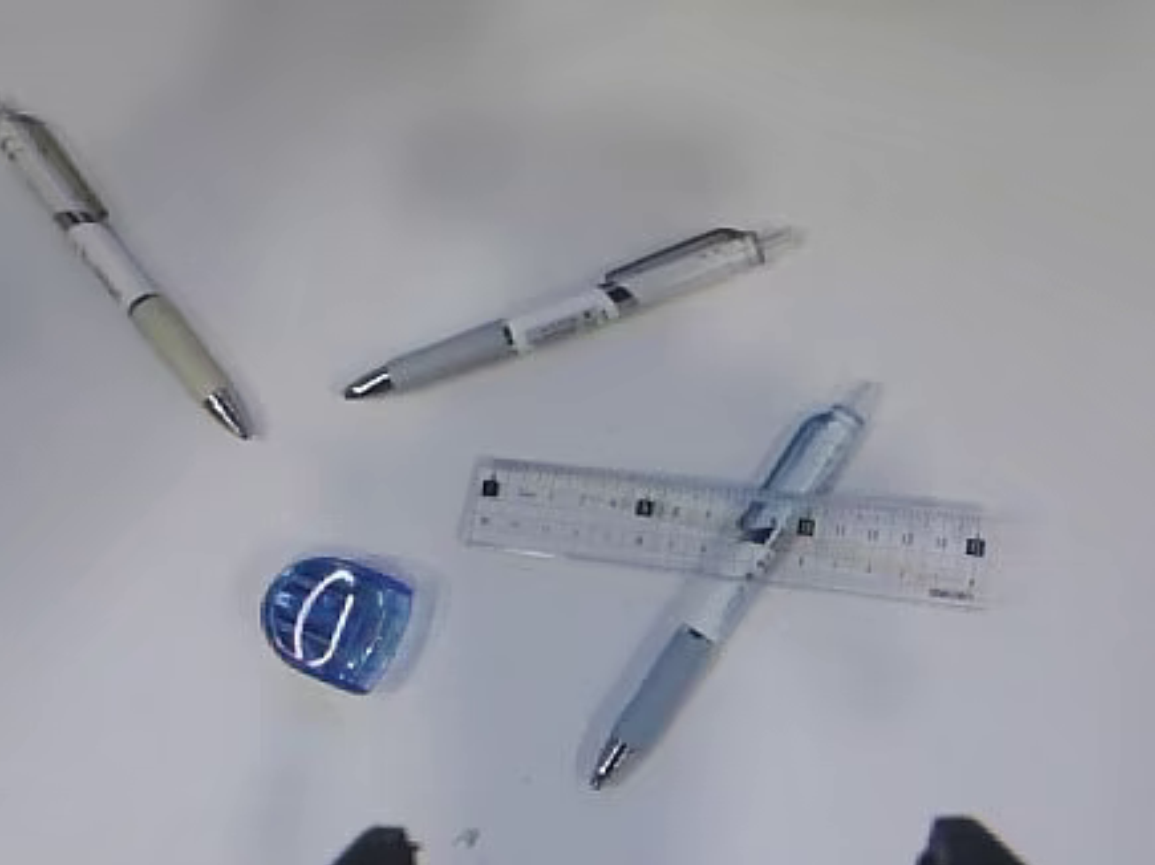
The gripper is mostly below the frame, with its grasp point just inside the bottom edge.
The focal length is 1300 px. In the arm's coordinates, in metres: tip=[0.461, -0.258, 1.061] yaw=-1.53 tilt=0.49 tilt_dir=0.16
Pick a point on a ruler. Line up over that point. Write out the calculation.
Ruler: at (872, 545)
Where the gripper would land: (696, 723)
Error right in the image: about 0.053 m
Error up in the image: about 0.054 m
Image right, in the arm's axes = (cos(yaw), sin(yaw)) = (cos(-1.53), sin(-1.53)) = (0.041, -0.999)
Image up, in the arm's axes = (-sin(yaw), cos(yaw)) = (0.999, 0.041)
Move = error right * image right + error up * image up = 0.053 * (0.041, -0.999) + 0.054 * (0.999, 0.041) = (0.056, -0.051) m
New position = tip + move = (0.461, -0.258) + (0.056, -0.051) = (0.517, -0.309) m
Distance to move = sqrt(0.056^2 + (-0.051)^2) = 0.076 m
Lined up to begin with (within 0.02 m)? 0.076 >= 0.02, so no
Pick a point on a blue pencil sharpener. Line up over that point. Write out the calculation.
Blue pencil sharpener: at (335, 616)
Where the gripper would land: (696, 723)
Error right in the image: about -0.106 m
Error up in the image: about 0.033 m
Image right, in the arm's axes = (cos(yaw), sin(yaw)) = (cos(-1.53), sin(-1.53)) = (0.041, -0.999)
Image up, in the arm's axes = (-sin(yaw), cos(yaw)) = (0.999, 0.041)
Move = error right * image right + error up * image up = -0.106 * (0.041, -0.999) + 0.033 * (0.999, 0.041) = (0.029, 0.107) m
New position = tip + move = (0.461, -0.258) + (0.029, 0.107) = (0.490, -0.151) m
Distance to move = sqrt(0.029^2 + 0.107^2) = 0.111 m
Lined up to begin with (within 0.02 m)? 0.111 >= 0.02, so no
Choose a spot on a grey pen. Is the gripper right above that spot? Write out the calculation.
Grey pen: at (22, 139)
Where the gripper would land: (696, 723)
Error right in the image: about -0.215 m
Error up in the image: about 0.189 m
Image right, in the arm's axes = (cos(yaw), sin(yaw)) = (cos(-1.53), sin(-1.53)) = (0.041, -0.999)
Image up, in the arm's axes = (-sin(yaw), cos(yaw)) = (0.999, 0.041)
Move = error right * image right + error up * image up = -0.215 * (0.041, -0.999) + 0.189 * (0.999, 0.041) = (0.180, 0.223) m
New position = tip + move = (0.461, -0.258) + (0.180, 0.223) = (0.641, -0.035) m
Distance to move = sqrt(0.180^2 + 0.223^2) = 0.287 m
Lined up (within 0.02 m)? 0.287 >= 0.02, so no
